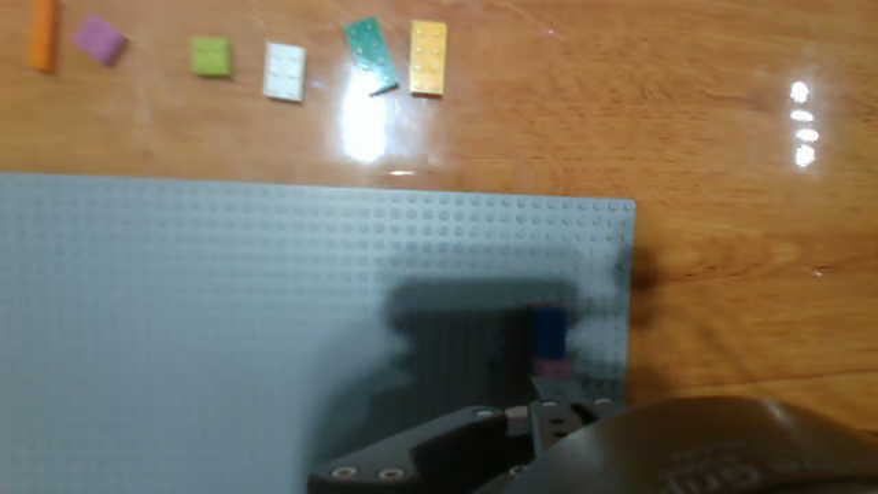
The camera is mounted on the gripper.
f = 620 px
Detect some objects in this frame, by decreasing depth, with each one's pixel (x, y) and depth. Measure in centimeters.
gray lego baseplate: [157, 336]; 30.4 cm
blue lego brick: [548, 324]; 30.0 cm
yellow lego brick: [428, 39]; 29.4 cm
green lego brick: [365, 40]; 29.2 cm
white lego brick: [284, 65]; 28.9 cm
green lego brick: [210, 55]; 28.5 cm
orange lego brick: [51, 50]; 28.2 cm
purple lego brick: [98, 37]; 27.9 cm

